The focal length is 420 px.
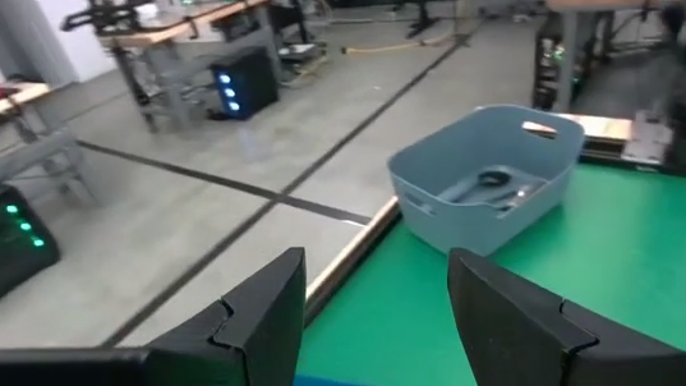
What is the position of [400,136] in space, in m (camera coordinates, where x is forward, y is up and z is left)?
(2.638, 0.361, -0.364)

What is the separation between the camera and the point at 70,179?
2781 millimetres

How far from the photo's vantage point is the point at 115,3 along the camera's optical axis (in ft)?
10.283

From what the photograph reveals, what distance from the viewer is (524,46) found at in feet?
11.346

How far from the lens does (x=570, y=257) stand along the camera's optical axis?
1.822 ft

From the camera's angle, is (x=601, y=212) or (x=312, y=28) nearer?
(x=601, y=212)

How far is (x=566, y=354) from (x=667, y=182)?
748 millimetres

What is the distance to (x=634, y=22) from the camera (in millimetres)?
2664

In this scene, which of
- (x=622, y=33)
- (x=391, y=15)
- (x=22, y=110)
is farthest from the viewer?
(x=391, y=15)

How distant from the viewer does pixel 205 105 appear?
365.6 cm

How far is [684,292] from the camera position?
480 millimetres

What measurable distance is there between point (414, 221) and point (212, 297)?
1.419m

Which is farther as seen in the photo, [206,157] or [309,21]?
[309,21]

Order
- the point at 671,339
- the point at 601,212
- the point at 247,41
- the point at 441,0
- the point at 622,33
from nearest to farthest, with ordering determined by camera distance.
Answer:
the point at 671,339 → the point at 601,212 → the point at 622,33 → the point at 247,41 → the point at 441,0

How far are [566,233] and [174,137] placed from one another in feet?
10.895

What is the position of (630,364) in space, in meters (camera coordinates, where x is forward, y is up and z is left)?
(0.049, -0.020, -0.034)

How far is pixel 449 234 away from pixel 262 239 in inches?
62.95

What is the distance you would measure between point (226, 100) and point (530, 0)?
118.95 inches

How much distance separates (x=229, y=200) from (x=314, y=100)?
1.369 m

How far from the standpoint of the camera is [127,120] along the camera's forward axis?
394.1cm

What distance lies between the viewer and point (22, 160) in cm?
223.6

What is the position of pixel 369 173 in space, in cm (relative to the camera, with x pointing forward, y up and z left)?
(235.4, 11.2, -15.1)

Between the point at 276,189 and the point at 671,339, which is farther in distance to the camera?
the point at 276,189
